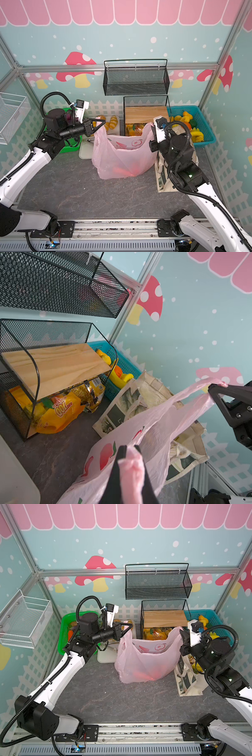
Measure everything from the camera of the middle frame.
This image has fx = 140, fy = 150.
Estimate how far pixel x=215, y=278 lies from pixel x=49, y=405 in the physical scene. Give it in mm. It comes to 737 millimetres.
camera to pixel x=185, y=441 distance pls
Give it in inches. 17.8 inches or so.
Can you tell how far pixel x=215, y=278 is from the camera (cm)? I'd estimate 54.1 centimetres.
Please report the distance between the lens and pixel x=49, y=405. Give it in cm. Looks like 40.4 centimetres.
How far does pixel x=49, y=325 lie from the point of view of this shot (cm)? That's 49.6 centimetres.
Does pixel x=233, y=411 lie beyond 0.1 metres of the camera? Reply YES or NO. YES
